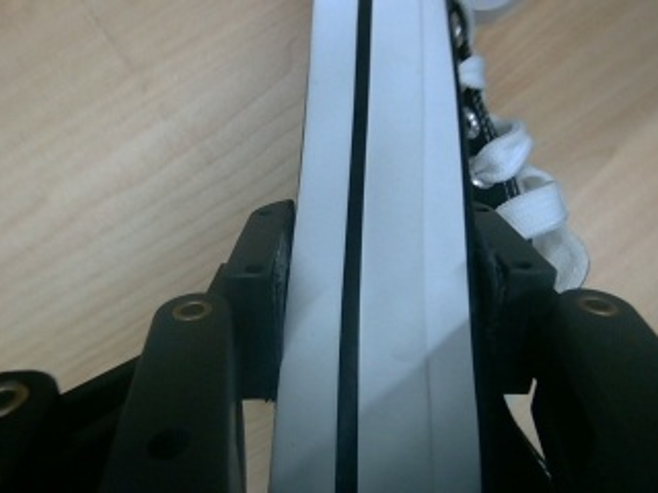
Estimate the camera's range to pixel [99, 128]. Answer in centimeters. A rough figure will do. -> The camera is 21 cm from pixel [99, 128].
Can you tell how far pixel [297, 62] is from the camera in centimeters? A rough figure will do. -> It's about 21 cm away.
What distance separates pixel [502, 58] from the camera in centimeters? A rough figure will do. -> Looks like 22 cm.
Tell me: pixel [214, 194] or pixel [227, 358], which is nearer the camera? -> pixel [227, 358]
